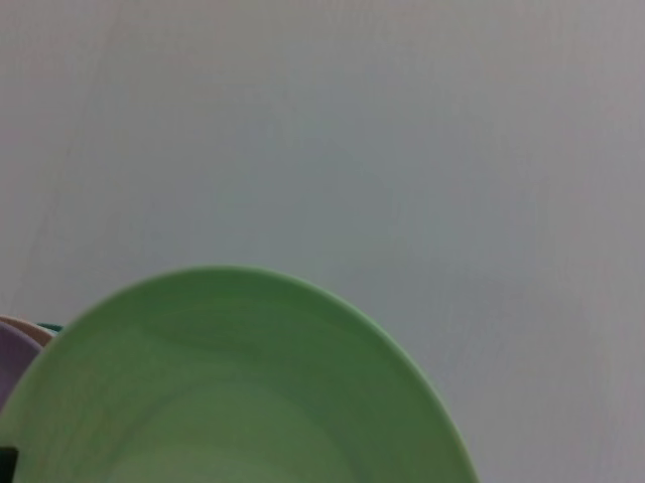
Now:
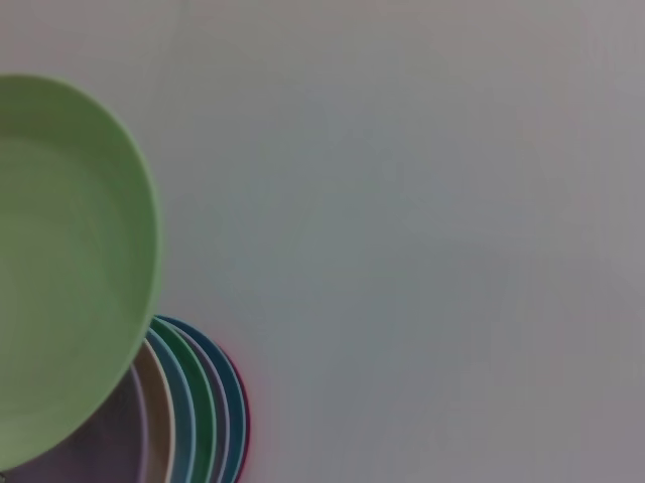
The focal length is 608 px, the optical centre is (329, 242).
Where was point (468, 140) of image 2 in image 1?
[416, 158]
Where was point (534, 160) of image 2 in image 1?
[479, 181]
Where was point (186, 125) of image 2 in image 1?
[126, 125]
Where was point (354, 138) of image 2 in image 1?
[303, 149]
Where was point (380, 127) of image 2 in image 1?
[330, 139]
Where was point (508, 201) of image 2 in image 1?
[453, 221]
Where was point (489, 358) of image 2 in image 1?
[432, 375]
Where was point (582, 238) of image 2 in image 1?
[521, 260]
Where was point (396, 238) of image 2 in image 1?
[344, 254]
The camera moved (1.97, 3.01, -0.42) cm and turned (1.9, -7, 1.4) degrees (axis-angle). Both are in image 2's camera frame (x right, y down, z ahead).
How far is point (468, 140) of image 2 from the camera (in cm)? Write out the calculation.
Same point in image 1: (416, 158)
Lens distortion: small
Without the rotation = (416, 158) rotated by (-1.9, 7, -1.4) degrees = (491, 174)
Disparity in y = 174 − 140 = 34 px
Pixels from centre = 174 − 242 = -68 px
Depth = (focal length × move down − pixels from centre × move ahead) / disparity = (608 × 3.01 − (-68) × (-0.42)) / 34 = (1830.08 − 28.56) / 34 = 1801.52 / 34 = 53.0 cm
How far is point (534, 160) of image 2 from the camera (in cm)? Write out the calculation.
Same point in image 1: (479, 181)
Lens distortion: small
Without the rotation = (479, 181) rotated by (-1.9, 7, -1.4) degrees = (559, 195)
Disparity in y = 195 − 160 = 35 px
Pixels from centre = 195 − 242 = -47 px
Depth = (focal length × move down − pixels from centre × move ahead) / disparity = (608 × 3.01 − (-47) × (-0.42)) / 35 = (1830.08 − 19.74) / 35 = 1810.34 / 35 = 51.7 cm
